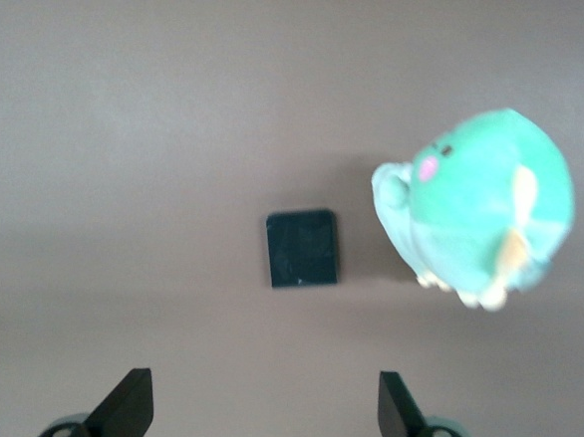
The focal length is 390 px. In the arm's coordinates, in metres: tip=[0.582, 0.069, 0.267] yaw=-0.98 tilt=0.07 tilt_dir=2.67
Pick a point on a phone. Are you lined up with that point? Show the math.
Phone: at (302, 249)
Where the gripper would land: (296, 259)
Gap right in the picture ~ 0.007 m
Gap up in the picture ~ 0.011 m
Picture right, in the arm's axes = (cos(yaw), sin(yaw)) = (cos(-0.98), sin(-0.98)) = (0.557, -0.830)
Picture up, in the arm's axes = (-sin(yaw), cos(yaw)) = (0.830, 0.557)
Move = gap right * picture right + gap up * picture up = 0.007 * (0.557, -0.830) + 0.011 * (0.830, 0.557) = (0.013, 0.000) m
New position = tip + move = (0.582, 0.069) + (0.013, 0.000) = (0.595, 0.069) m
Length of the move = sqrt(0.013**2 + 0.000**2) = 0.013 m
Lined up (within 0.02 m)? 0.013 < 0.02, so yes
